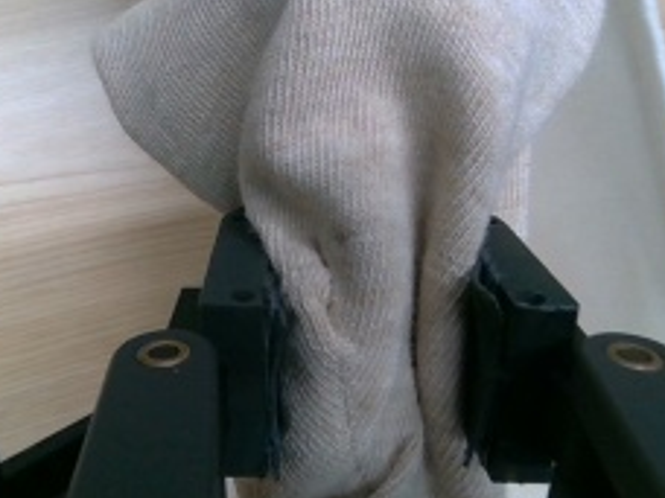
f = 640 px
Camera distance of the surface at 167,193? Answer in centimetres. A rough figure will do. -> 23 centimeters
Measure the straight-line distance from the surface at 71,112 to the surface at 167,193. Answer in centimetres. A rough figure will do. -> 4 centimeters
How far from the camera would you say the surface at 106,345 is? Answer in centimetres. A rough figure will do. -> 22 centimeters
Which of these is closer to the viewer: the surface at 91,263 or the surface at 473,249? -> the surface at 473,249
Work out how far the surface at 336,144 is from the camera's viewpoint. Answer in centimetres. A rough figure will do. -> 9 centimeters
